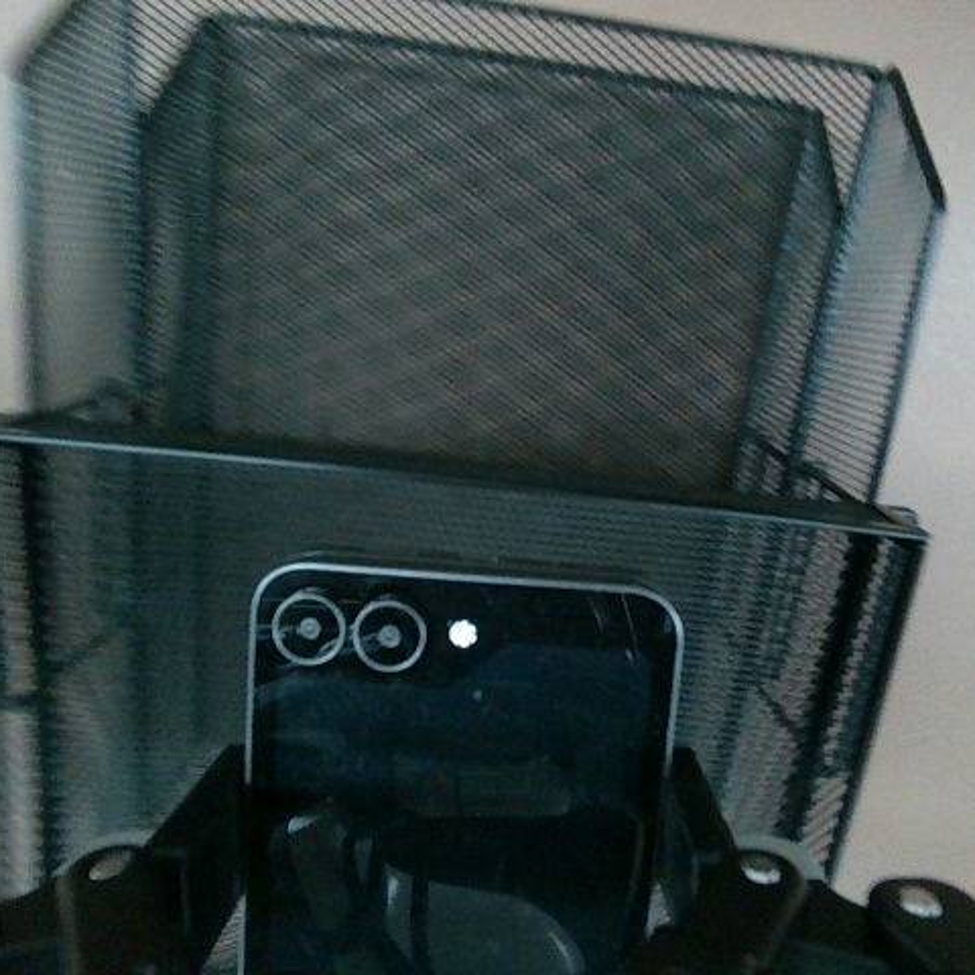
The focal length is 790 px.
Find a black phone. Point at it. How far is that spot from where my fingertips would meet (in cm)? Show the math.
Where the fingertips would meet: pixel (465, 776), depth ≈ 16.4 cm
Black phone: pixel (460, 736), depth ≈ 13.5 cm
Forward = object depth − fingertip depth = 13.5 − 16.4 = -2.9 cm
Right of the fingertips ≈ 0.1 cm
Down from the fingertips ≈ -1.8 cm
Total distance = √(forward² + right² + down²) = √((-2.9)² + 0.1² + (-1.8)²) = 3.4 cm
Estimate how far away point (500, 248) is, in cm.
32.7
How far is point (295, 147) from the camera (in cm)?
31.2
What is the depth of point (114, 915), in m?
0.100
